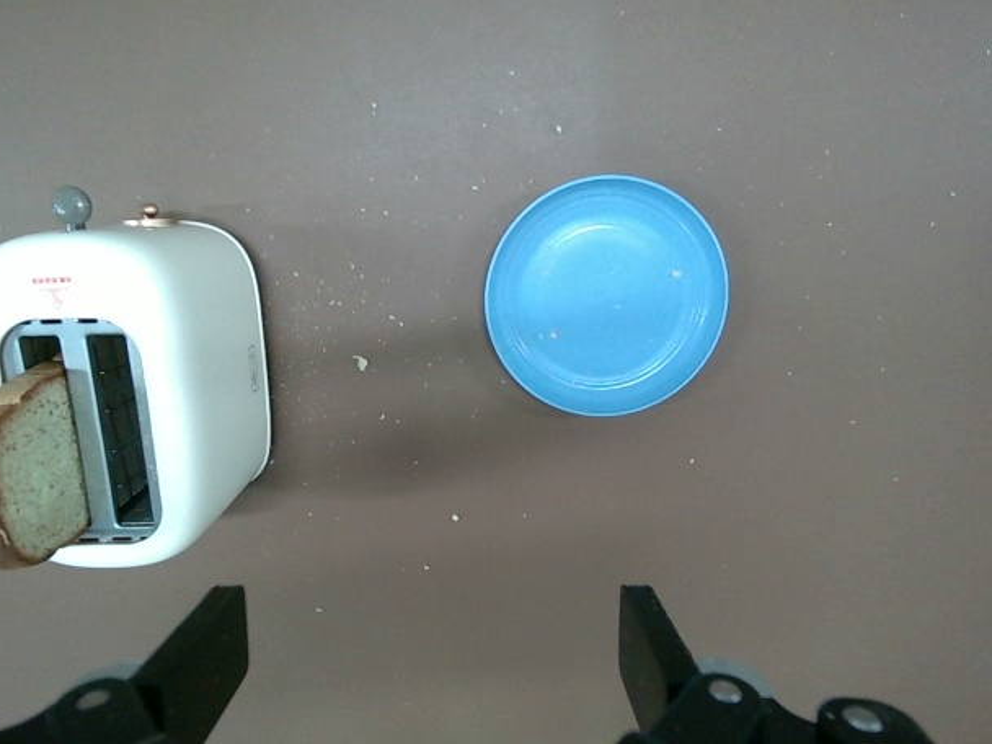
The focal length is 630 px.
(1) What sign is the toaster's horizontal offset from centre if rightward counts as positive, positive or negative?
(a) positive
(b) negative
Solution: b
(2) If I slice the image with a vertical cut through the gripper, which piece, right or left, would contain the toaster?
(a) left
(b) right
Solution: a
